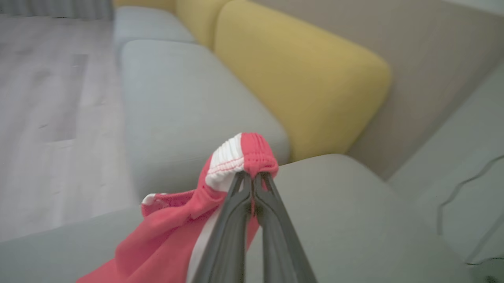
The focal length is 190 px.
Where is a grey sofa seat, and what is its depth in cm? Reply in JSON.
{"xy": [191, 106], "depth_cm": 73.3}
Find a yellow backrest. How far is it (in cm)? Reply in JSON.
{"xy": [317, 79], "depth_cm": 69.1}
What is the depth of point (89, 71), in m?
1.47
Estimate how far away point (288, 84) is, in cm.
81.0
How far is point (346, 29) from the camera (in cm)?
87.5
